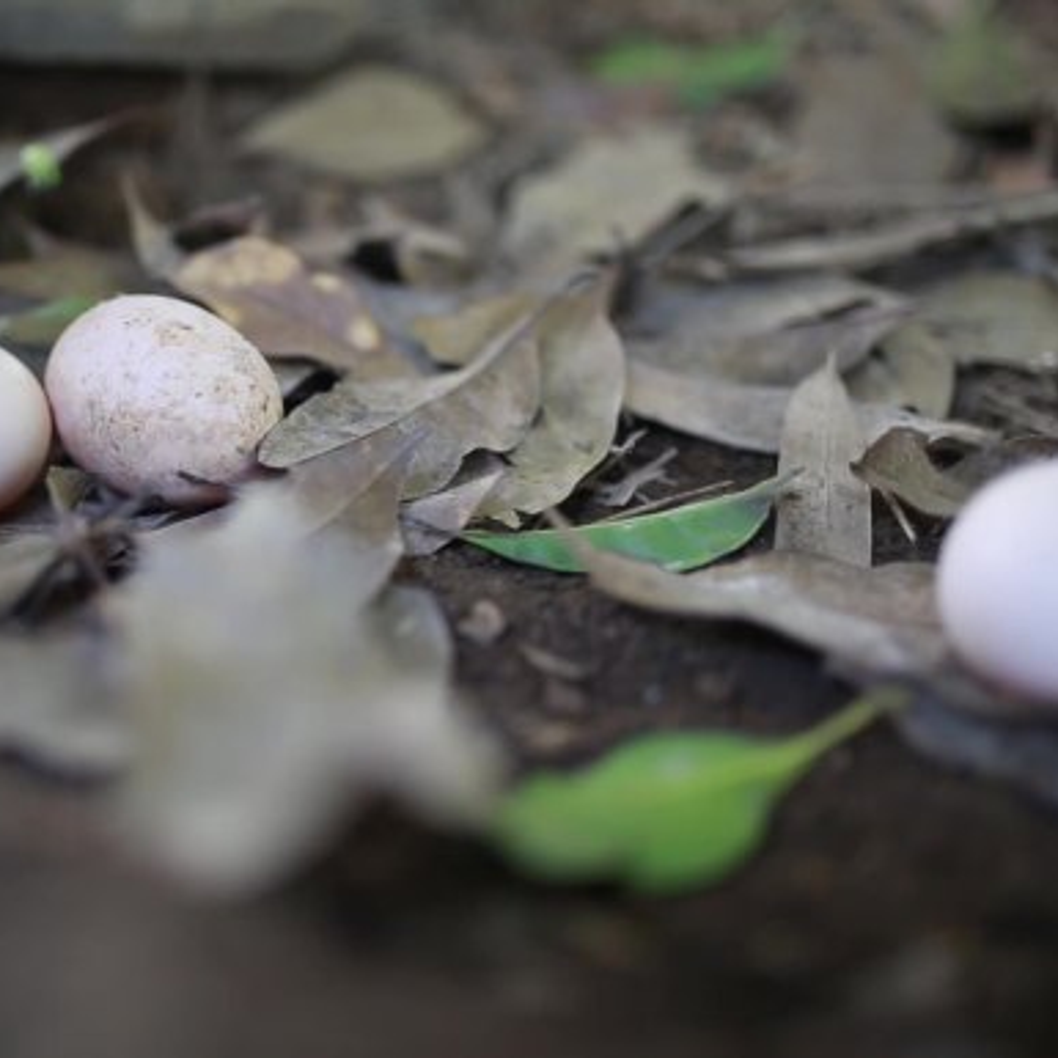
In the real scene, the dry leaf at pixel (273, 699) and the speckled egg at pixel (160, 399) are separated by 5.8 inches, point to point.
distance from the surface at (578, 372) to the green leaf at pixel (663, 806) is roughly 8.7 inches
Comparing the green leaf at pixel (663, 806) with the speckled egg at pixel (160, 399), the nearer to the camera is the green leaf.
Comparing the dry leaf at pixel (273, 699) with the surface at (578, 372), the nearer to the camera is the dry leaf at pixel (273, 699).
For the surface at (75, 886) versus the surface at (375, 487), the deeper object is the surface at (375, 487).
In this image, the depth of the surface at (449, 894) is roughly 15.7 inches.
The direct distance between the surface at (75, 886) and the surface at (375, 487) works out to 6.4 inches.
